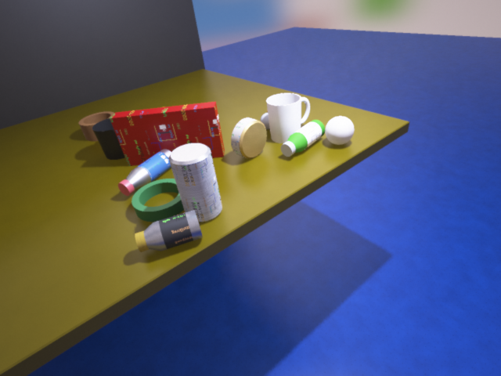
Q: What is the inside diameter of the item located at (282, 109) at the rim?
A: approximately 7.5 centimetres
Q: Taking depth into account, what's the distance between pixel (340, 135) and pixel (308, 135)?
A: approximately 6.6 centimetres
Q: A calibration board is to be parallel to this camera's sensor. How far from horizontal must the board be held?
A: approximately 55 degrees
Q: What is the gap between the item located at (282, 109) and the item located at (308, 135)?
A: approximately 0.8 centimetres
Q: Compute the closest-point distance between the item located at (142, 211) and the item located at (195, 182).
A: approximately 0.7 centimetres
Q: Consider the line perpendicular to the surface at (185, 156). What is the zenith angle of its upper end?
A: approximately 0 degrees
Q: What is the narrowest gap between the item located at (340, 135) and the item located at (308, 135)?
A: approximately 0.7 centimetres
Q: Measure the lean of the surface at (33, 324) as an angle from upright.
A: approximately 90 degrees
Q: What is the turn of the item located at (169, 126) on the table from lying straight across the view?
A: approximately 0 degrees
